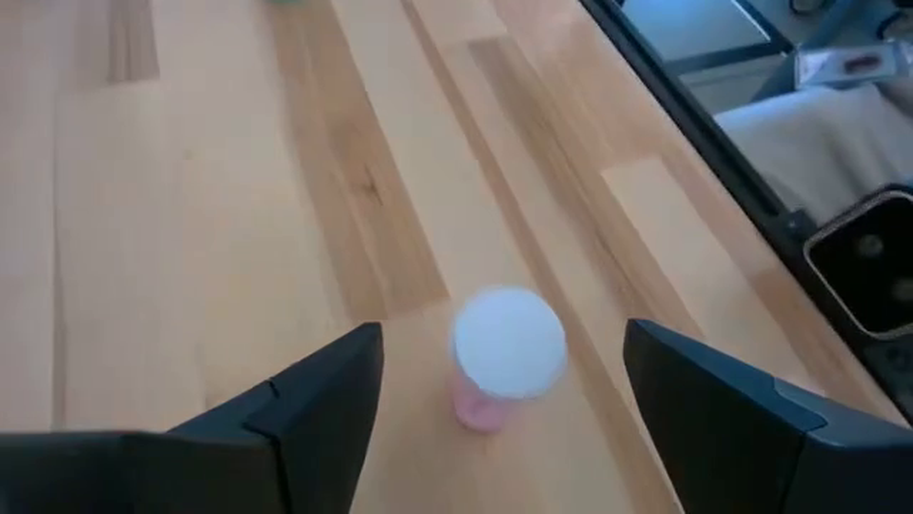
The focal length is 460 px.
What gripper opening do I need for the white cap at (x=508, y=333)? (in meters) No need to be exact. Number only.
0.03
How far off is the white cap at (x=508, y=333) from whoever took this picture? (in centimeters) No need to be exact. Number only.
11
